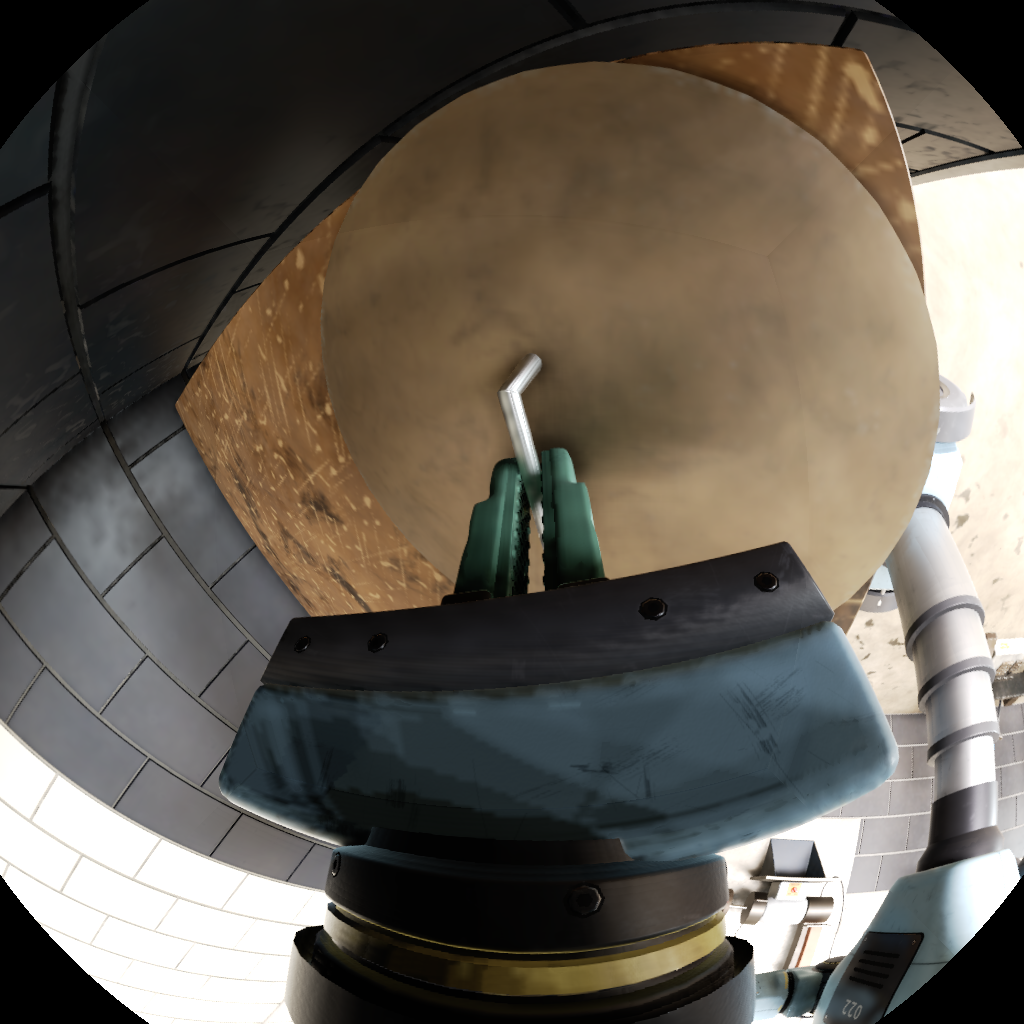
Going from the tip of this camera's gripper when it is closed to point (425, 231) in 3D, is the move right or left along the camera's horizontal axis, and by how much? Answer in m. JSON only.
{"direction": "left", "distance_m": 0.044}

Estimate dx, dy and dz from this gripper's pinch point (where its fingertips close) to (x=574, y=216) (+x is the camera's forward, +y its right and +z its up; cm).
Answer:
(-5.8, 1.0, 7.9)

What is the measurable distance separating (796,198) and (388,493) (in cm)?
26.2

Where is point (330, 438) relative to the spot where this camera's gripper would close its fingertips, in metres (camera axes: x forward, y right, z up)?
(0.141, -0.164, 0.048)

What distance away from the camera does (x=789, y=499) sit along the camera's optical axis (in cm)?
11.5

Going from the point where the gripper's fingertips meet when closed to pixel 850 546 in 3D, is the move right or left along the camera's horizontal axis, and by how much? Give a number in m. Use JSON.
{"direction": "right", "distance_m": 0.134}

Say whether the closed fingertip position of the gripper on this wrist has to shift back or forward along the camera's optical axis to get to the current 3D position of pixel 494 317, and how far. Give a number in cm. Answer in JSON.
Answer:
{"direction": "back", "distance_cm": 2.3}

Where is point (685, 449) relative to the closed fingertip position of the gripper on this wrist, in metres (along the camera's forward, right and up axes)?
(-0.026, 0.053, 0.008)

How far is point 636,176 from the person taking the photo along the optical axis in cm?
7.8

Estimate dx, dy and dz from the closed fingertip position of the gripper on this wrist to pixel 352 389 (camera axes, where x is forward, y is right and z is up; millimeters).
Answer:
(46, -102, 56)

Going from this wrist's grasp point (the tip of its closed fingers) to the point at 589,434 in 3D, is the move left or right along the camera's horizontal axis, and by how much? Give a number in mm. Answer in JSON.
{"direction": "right", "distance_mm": 20}

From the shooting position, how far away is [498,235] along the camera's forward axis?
0.353ft

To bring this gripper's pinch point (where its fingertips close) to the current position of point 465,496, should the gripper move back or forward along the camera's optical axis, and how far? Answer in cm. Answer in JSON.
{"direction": "forward", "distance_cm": 4.8}

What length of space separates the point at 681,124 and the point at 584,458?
5.14 inches

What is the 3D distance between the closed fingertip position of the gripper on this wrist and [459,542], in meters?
0.10

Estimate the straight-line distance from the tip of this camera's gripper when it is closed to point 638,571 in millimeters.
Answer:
71

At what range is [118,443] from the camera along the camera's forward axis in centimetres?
41.8

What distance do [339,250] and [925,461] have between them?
27.7 cm

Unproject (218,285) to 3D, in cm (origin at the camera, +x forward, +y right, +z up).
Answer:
(26.6, -31.4, 24.3)

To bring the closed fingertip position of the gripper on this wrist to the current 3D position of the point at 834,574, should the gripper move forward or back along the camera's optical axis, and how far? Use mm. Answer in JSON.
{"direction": "back", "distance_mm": 26}
